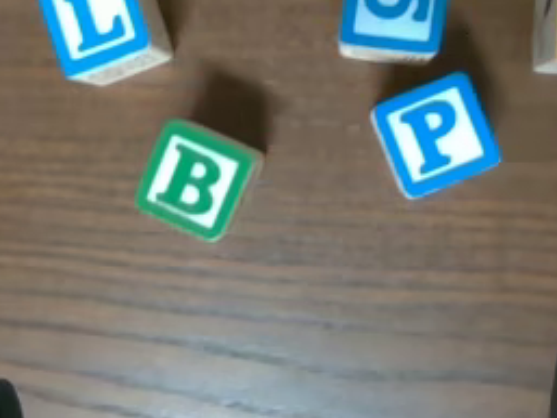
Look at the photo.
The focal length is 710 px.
<question>I want to know how far pixel (x=241, y=377) is from the camera.
Options: 0.13 metres | 0.25 metres</question>
<answer>0.25 metres</answer>
<question>How far are pixel (x=291, y=297) and pixel (x=456, y=226) from each other?
Options: 0.06 metres | 0.13 metres</question>
<answer>0.06 metres</answer>
<question>Please tell me the depth of pixel (x=291, y=297) as seen from the camera.
Options: 0.25 metres | 0.36 metres</question>
<answer>0.25 metres</answer>
<question>Guess how far pixel (x=425, y=328) is from the lens.
Options: 0.43 metres | 0.24 metres</question>
<answer>0.24 metres</answer>
<question>camera to pixel (x=163, y=100) distance pls
Options: 0.25 metres | 0.11 metres</question>
<answer>0.25 metres</answer>
